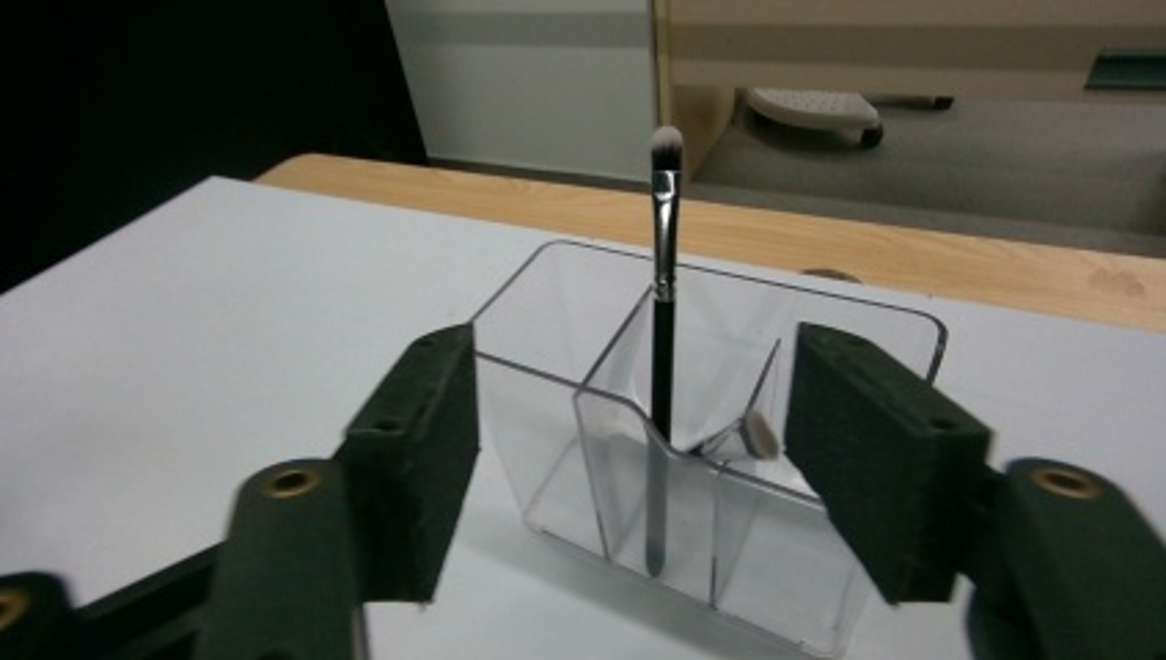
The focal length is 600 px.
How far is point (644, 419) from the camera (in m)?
0.154
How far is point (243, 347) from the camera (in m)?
0.358
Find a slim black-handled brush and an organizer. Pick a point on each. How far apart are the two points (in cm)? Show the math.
Slim black-handled brush: pixel (666, 138), depth ~ 18.1 cm
Organizer: pixel (760, 559), depth ~ 17.1 cm
Gap across the image ~ 12.6 cm
Depth gap = 18.1 - 17.1 = 1.0 cm
Total distance = sqrt(gap across the image**2 + depth gap**2) = sqrt(12.6**2 + 1.0**2) = 12.6 cm
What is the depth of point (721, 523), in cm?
16.8
